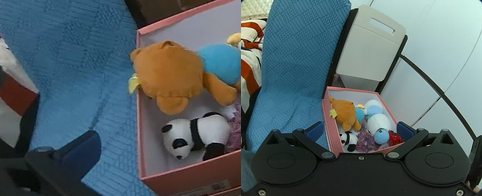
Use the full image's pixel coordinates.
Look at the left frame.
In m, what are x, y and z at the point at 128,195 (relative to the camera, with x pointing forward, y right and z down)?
(0.460, 0.007, 0.171)

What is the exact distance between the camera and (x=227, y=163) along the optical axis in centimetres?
28.4

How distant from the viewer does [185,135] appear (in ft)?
1.320

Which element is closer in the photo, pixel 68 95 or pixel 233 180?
pixel 233 180

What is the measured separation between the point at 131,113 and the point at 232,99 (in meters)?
0.228

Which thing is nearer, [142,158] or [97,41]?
[142,158]

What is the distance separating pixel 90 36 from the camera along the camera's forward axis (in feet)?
2.031

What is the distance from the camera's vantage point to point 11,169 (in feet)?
0.282

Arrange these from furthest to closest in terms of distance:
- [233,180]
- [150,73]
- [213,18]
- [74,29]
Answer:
1. [74,29]
2. [213,18]
3. [150,73]
4. [233,180]

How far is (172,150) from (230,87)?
5.35 inches

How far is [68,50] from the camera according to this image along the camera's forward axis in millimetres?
654

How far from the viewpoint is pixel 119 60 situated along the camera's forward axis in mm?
650

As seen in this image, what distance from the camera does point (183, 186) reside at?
32.4 cm

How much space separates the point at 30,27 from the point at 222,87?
46.4 centimetres

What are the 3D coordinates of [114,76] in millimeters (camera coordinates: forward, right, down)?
(663, -16, -50)

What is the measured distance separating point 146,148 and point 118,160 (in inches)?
6.44

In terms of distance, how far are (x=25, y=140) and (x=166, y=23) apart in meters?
0.485

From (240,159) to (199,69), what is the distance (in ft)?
0.534

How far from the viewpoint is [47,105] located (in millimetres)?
750

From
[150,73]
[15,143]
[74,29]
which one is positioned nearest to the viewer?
[150,73]

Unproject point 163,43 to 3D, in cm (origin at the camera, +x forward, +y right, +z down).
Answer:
(38.7, 6.1, -7.9)

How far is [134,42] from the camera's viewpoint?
598 mm

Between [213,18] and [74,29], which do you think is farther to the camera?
[74,29]
